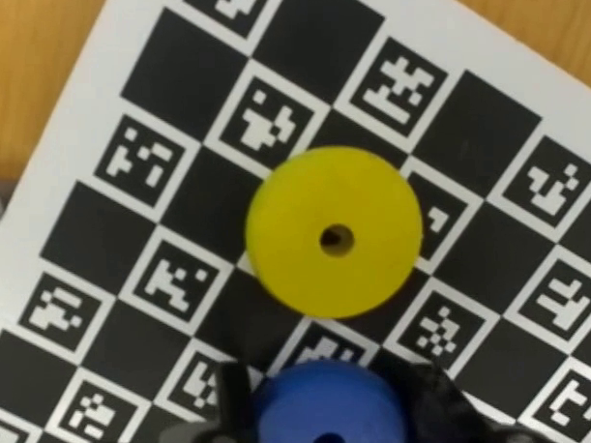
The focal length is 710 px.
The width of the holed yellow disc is 0.036 meters.
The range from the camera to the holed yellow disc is 0.148 meters.
